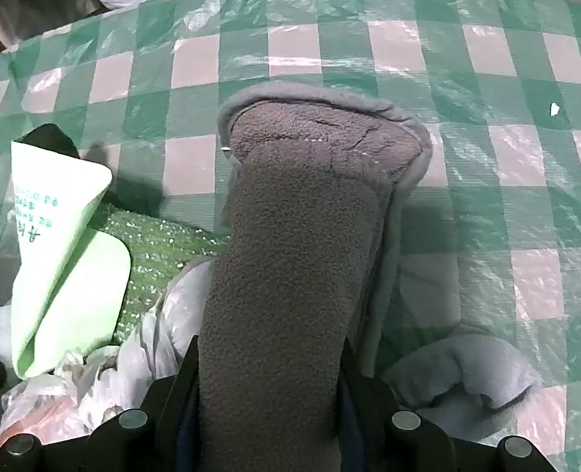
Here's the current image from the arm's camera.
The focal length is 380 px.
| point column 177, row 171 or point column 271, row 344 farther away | point column 177, row 171 |
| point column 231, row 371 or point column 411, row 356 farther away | point column 411, row 356 |
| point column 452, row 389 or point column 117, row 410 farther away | point column 452, row 389 |
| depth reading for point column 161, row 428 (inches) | 2.9 |
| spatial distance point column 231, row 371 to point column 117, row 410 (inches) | 2.1 |
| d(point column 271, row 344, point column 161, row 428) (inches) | 1.4 |
